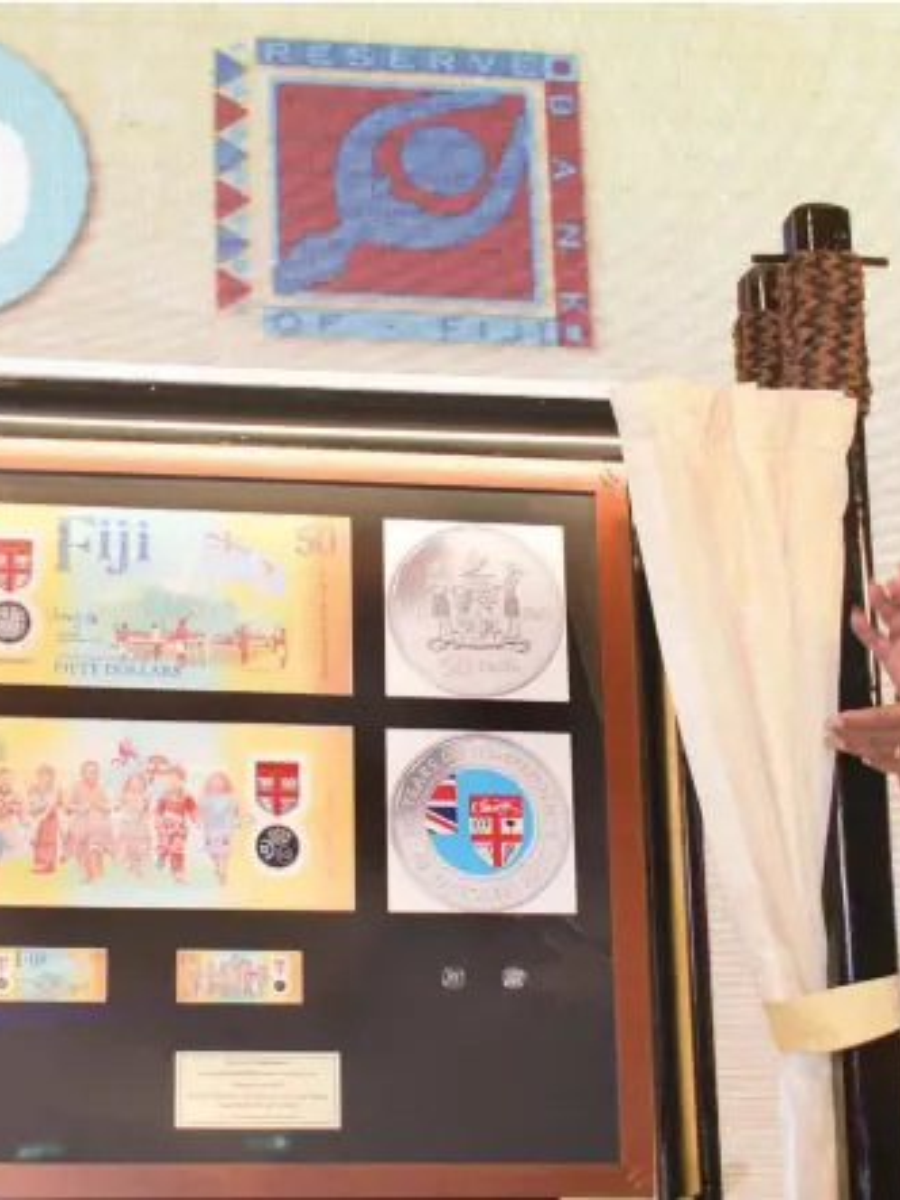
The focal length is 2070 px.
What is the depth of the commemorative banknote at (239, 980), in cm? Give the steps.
Edge pixels: (175, 976), (303, 978)
Real size ≈ 19.8 cm
Apparent size = √((303 − 175)² + (978 − 976)²) = 128 px
Depth = focal length × real size ÷ apparent size = 2070 × 19.8 ÷ 128 = 320.2 cm
